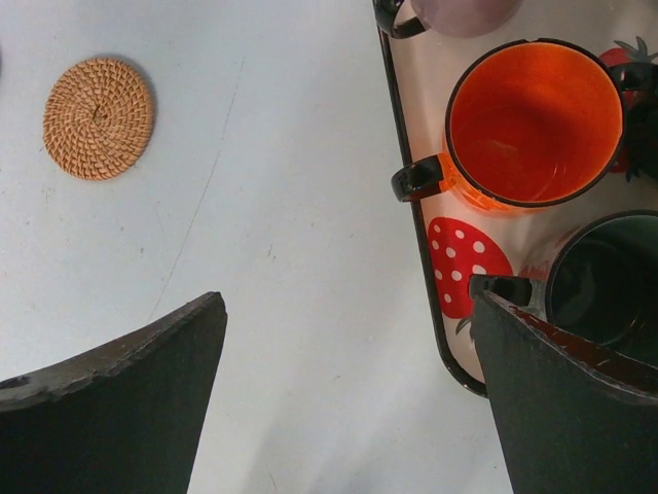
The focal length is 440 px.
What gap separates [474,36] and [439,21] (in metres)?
0.035

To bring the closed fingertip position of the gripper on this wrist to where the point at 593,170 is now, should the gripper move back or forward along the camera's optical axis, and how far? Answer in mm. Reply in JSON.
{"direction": "forward", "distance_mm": 75}

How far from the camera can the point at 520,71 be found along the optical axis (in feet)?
0.800

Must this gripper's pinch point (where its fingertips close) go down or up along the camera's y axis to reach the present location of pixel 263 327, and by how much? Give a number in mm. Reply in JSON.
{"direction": "down", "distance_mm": 43}

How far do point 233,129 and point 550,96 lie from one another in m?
0.224

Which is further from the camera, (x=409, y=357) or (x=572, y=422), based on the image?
(x=409, y=357)

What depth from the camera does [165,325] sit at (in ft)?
0.368

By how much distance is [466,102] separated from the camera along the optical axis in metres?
0.252

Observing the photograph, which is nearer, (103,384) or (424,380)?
(103,384)

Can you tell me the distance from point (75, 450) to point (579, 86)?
0.890 ft

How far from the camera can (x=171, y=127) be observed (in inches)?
13.98

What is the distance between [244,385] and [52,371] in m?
0.266

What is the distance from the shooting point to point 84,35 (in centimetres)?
37.3

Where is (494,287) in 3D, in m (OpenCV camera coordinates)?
(0.087, 0.021, 0.229)

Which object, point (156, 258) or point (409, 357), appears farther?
point (156, 258)

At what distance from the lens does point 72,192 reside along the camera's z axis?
371 millimetres

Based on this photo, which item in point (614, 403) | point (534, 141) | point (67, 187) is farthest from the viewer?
point (67, 187)

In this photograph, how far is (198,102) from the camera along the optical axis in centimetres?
35.1

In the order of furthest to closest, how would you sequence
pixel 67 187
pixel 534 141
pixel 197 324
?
pixel 67 187, pixel 534 141, pixel 197 324

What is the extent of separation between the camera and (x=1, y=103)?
386 mm

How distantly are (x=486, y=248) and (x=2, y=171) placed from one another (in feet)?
1.313

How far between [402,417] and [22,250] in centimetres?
33.8

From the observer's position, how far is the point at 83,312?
366 millimetres

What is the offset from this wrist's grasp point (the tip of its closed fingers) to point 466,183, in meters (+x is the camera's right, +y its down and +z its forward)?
(0.066, -0.051, 0.081)

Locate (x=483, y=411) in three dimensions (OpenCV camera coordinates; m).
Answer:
(0.109, 0.115, 0.304)

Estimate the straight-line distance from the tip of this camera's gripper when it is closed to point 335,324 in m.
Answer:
0.181

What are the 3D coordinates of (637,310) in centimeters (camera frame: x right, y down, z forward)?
(20.2, 4.1, 27.8)
